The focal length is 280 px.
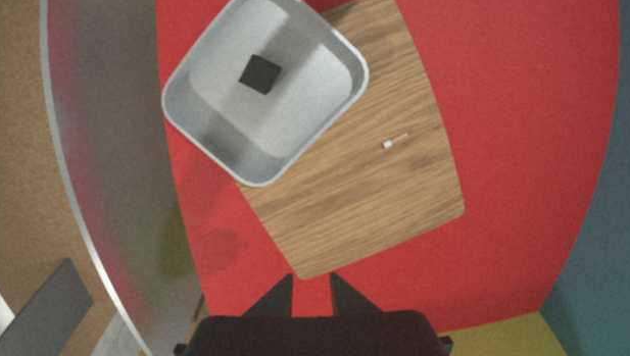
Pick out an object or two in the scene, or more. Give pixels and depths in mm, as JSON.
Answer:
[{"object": "battery", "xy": [395, 139], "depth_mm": 451}, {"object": "block", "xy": [259, 74], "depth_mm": 374}, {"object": "tray", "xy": [294, 98], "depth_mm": 431}]

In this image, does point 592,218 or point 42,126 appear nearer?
point 592,218

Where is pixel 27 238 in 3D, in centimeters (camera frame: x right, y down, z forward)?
(-247.2, 47.4, 149.4)

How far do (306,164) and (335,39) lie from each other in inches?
8.25

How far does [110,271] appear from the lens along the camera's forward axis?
40.6 cm

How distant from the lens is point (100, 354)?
2.452ft

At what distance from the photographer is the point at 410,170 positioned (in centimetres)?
48.3

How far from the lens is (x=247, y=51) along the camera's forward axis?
1.315 feet

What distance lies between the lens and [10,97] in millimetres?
1064

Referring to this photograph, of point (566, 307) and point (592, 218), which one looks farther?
point (566, 307)

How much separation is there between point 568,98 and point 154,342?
1078 mm

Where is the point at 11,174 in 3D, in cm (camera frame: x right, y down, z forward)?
(-230.9, -7.0, 127.4)

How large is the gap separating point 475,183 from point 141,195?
0.692 m

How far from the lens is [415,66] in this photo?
41.4 cm

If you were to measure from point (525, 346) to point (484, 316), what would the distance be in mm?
176

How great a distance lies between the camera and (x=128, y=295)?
0.448 metres

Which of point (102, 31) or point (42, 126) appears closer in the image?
point (102, 31)

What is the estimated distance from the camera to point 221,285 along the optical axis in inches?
22.97
